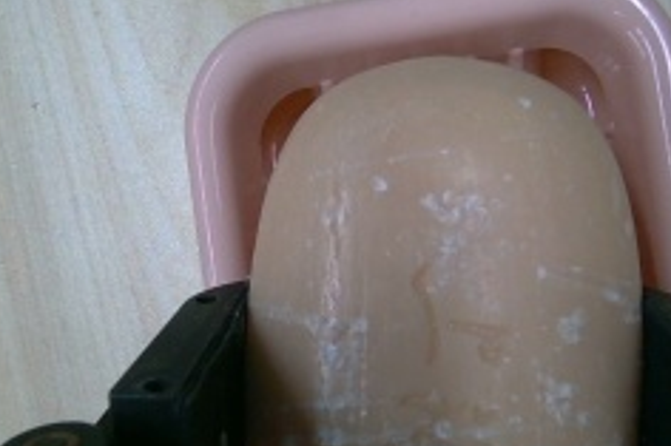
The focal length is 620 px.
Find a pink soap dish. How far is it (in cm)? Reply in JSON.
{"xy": [564, 21], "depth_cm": 10.1}
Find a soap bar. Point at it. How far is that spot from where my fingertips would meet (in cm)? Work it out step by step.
Where the fingertips would meet: pixel (423, 314), depth ≈ 11.2 cm
Soap bar: pixel (444, 345), depth ≈ 7.2 cm
Ahead = object depth - fingertip depth = 7.2 - 11.2 = -4.0 cm
Right of the fingertips ≈ -0.1 cm
Down from the fingertips ≈ 0.1 cm
Straight-line distance = sqrt(ahead^2 + right^2 + down^2) = sqrt((-4.0)^2 + (-0.1)^2 + 0.1^2) = 4.0 cm
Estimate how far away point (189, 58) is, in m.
0.138
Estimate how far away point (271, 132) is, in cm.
10.9
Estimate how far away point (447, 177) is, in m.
0.074
